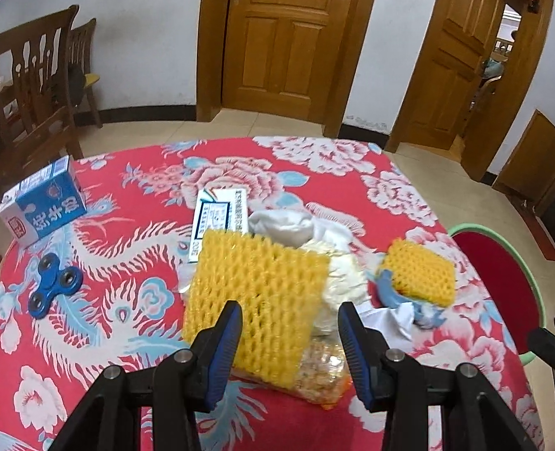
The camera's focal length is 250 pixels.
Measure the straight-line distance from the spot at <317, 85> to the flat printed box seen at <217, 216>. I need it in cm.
169.8 cm.

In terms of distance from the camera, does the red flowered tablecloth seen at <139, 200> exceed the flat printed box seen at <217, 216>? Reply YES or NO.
YES.

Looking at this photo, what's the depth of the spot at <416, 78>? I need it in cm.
123.9 cm.

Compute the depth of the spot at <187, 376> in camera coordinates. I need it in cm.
6.8 cm.

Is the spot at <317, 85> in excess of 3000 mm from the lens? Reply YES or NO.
NO.

